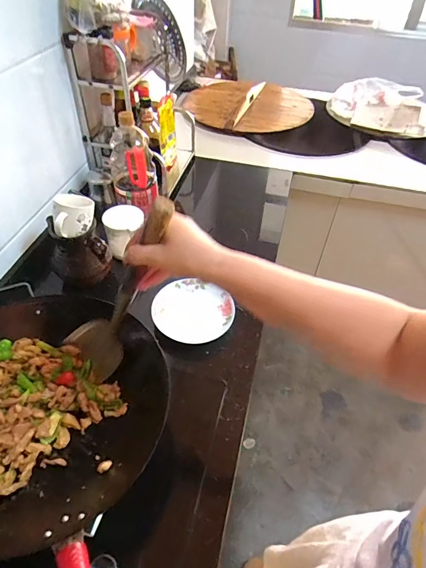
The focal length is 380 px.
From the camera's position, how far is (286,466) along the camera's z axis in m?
1.393

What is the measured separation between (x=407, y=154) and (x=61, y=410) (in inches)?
54.89

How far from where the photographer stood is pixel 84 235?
805 millimetres

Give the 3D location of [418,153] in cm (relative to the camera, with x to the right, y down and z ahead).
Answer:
(74.5, -47.5, 137.5)

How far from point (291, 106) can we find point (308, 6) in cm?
112.8

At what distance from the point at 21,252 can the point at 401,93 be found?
1.545 metres

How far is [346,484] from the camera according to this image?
1.387 metres

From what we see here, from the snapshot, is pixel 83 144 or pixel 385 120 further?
pixel 385 120

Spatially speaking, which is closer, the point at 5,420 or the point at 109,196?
the point at 5,420

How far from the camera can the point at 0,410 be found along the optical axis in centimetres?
55.9

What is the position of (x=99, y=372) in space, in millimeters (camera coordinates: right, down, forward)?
(-191, 148, 634)

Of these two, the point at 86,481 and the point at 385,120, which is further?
the point at 385,120

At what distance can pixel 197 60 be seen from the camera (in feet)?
6.948

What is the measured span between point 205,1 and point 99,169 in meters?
1.627

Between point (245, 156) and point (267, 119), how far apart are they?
0.290m

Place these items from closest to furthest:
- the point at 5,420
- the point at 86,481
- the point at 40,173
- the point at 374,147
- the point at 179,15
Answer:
1. the point at 86,481
2. the point at 5,420
3. the point at 40,173
4. the point at 374,147
5. the point at 179,15

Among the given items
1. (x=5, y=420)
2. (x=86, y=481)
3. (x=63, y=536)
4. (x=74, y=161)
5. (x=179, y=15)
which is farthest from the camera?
(x=179, y=15)

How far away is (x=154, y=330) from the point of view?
766 millimetres

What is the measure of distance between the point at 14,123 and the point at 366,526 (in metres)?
0.942

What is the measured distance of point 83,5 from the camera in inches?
32.70

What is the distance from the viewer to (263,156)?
1.352 m

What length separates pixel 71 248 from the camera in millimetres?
808

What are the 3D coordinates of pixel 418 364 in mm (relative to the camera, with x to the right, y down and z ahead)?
(201, 79, 372)
